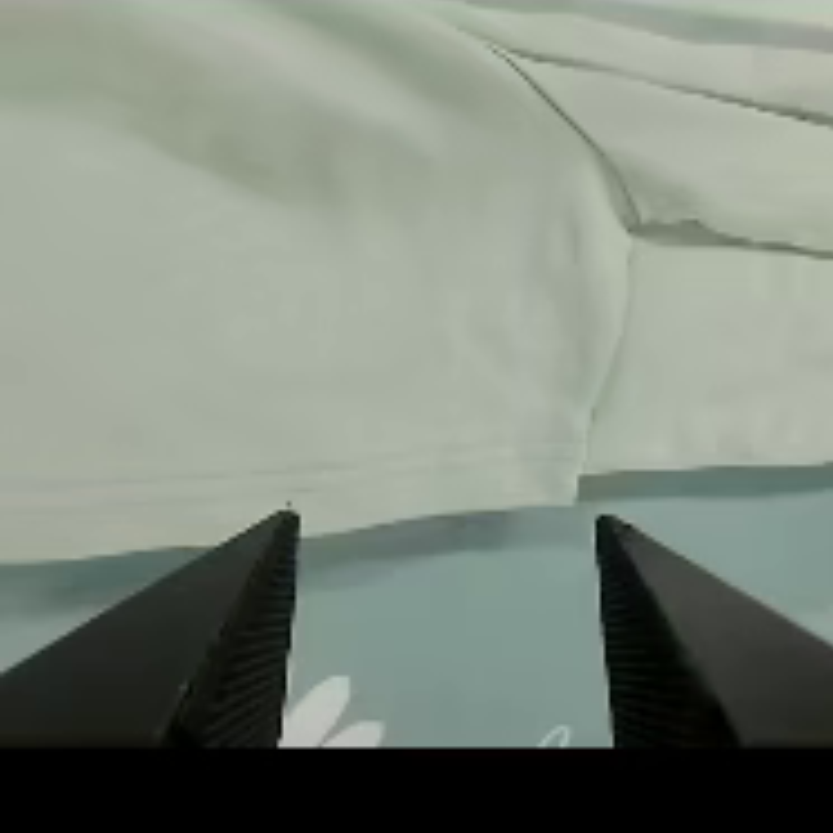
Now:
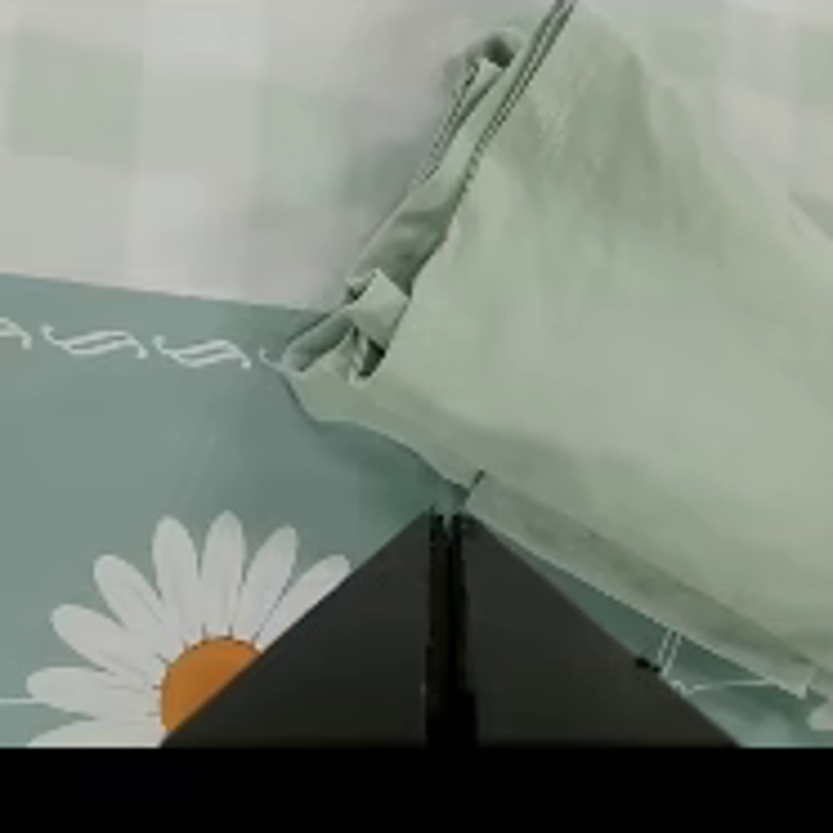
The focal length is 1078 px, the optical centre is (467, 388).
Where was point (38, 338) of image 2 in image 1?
out of view
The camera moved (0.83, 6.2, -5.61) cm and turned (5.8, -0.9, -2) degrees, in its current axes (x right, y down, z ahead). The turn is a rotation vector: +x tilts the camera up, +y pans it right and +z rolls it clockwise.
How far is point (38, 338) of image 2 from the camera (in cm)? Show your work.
Same point in image 1: out of view, so can't triangulate
Depth by eye ≈ 34.1 cm
